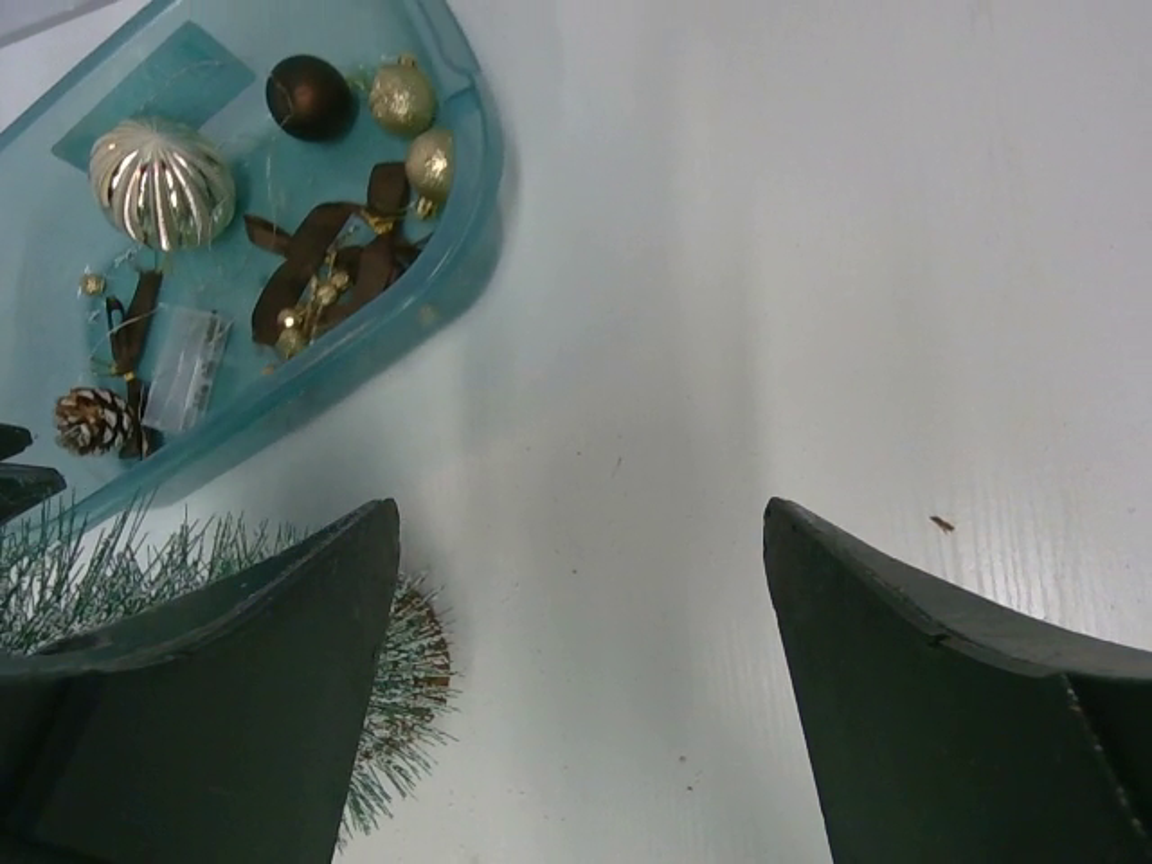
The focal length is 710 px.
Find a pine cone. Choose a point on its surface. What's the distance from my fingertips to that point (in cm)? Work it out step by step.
Where the fingertips would meet: pixel (566, 512), depth ≈ 14.9 cm
Pine cone: pixel (98, 422), depth ≈ 43.3 cm
Forward = object depth − fingertip depth = 43.3 − 14.9 = 28.4 cm
Right of the fingertips ≈ -29.1 cm
Down from the fingertips ≈ -2.3 cm
Straight-line distance = √(forward² + right² + down²) = √(28.4² + (-29.1)² + (-2.3)²) = 40.7 cm
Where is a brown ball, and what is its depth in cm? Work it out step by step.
Position in the image: (310, 98)
Edges: (267, 98), (353, 98)
Size in pixels = 353 − 267 = 86 px
Actual size ≈ 4.8 cm
Depth = focal length × actual size / size in pixels = 710 × 4.8 / 86 = 39.6 cm
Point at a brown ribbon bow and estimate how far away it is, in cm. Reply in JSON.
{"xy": [373, 265], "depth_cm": 39.6}
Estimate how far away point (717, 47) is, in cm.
37.0
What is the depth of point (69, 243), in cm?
48.5
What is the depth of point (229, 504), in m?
0.423
